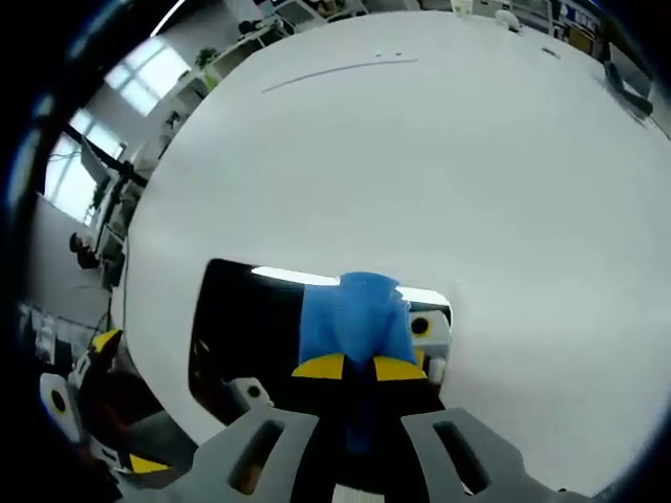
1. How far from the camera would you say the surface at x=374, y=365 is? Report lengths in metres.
Its depth is about 0.093 metres.
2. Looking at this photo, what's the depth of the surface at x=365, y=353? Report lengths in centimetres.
10.1 centimetres from the camera.
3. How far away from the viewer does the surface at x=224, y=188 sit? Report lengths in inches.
Its depth is about 9.5 inches.
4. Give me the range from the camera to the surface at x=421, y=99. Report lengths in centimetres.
Around 19.2 centimetres.
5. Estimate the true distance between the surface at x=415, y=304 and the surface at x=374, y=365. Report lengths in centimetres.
About 5.1 centimetres apart.
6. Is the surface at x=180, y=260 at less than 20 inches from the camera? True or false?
True.
